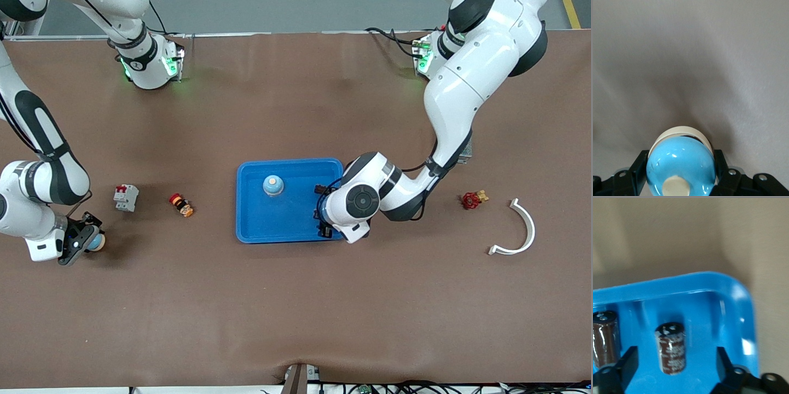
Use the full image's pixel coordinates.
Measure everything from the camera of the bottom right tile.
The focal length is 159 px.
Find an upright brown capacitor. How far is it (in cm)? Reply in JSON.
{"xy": [671, 348], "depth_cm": 15.6}
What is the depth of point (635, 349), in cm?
14.4
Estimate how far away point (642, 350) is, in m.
0.194
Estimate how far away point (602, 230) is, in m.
0.153
